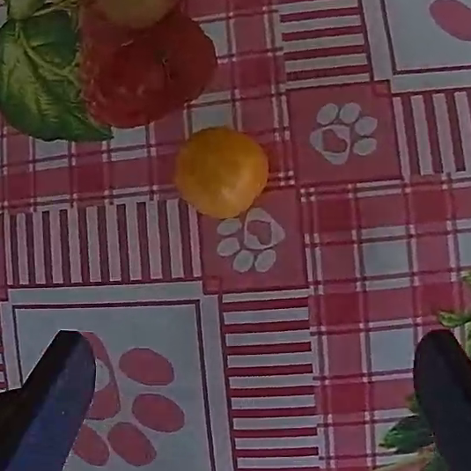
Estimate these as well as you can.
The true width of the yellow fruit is 0.024 m.
